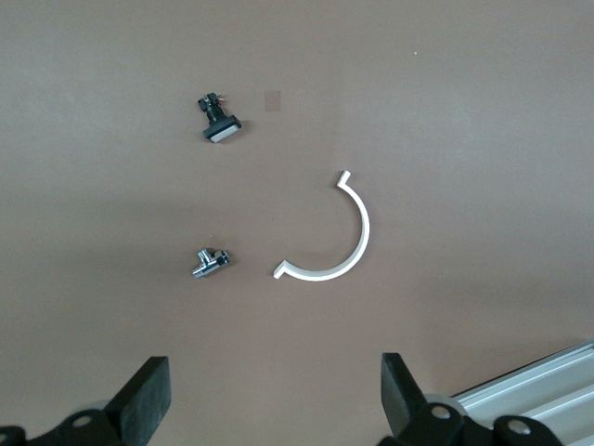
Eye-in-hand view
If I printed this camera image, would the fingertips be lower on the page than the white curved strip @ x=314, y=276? yes
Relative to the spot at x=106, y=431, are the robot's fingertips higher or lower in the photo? higher
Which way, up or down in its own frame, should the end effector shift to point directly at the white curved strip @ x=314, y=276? down
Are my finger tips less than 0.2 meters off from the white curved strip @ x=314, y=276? no
